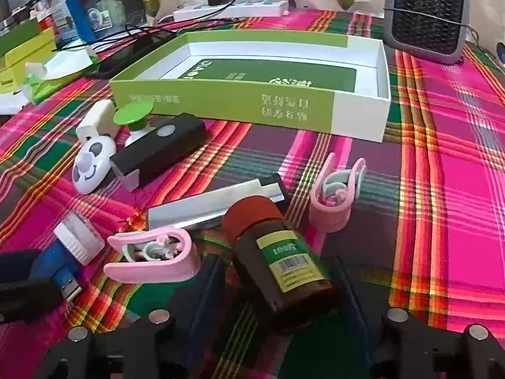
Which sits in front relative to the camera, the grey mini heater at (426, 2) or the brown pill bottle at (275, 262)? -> the brown pill bottle
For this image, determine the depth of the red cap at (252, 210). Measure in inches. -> 4.7 inches
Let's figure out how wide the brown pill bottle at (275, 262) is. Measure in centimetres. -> 2.8 centimetres
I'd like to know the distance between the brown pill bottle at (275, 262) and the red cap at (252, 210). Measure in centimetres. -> 3.0 centimetres
